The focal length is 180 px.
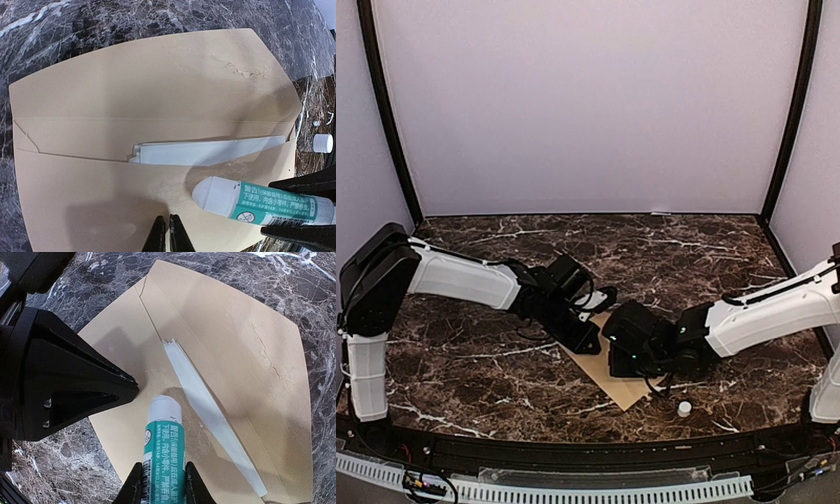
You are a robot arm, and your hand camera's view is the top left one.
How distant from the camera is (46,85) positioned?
76 mm

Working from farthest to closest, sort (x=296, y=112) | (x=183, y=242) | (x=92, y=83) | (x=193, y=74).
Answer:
(x=296, y=112)
(x=193, y=74)
(x=92, y=83)
(x=183, y=242)

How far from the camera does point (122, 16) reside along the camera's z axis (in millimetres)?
92

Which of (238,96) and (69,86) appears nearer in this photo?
(69,86)

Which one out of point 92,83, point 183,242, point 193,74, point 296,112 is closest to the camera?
point 183,242

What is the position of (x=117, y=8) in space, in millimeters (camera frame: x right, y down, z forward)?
(-28, -71, 91)

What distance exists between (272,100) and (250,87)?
0.102 feet

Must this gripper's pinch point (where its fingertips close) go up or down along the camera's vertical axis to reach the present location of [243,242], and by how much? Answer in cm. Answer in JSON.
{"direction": "down", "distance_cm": 4.3}

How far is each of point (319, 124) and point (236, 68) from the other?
17.7 centimetres

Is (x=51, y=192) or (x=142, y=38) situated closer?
(x=51, y=192)

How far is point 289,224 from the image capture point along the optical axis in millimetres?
70

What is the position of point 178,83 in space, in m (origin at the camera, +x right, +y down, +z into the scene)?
(0.009, -0.025, 0.104)

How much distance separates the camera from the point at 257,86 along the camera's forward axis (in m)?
0.131

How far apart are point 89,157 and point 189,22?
0.345ft

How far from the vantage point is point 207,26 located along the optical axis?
4.50 inches

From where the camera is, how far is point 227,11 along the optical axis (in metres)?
0.124

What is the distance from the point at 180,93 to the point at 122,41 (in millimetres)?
45

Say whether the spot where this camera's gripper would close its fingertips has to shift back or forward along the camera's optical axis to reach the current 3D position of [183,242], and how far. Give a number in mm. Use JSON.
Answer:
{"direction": "back", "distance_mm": 29}

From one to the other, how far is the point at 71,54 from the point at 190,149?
8.5 centimetres

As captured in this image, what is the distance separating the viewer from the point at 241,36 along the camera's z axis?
5.05 inches

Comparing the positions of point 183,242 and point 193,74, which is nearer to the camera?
point 183,242

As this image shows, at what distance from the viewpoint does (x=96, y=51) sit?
8.7 cm

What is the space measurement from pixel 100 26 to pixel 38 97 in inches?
2.03

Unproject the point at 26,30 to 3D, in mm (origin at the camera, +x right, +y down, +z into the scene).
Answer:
(-77, -54, 71)

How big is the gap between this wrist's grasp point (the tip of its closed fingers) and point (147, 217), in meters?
0.012

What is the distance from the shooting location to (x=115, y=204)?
87 millimetres

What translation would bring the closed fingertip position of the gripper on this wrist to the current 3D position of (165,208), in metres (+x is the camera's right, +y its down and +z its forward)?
(-0.002, -0.007, 0.005)
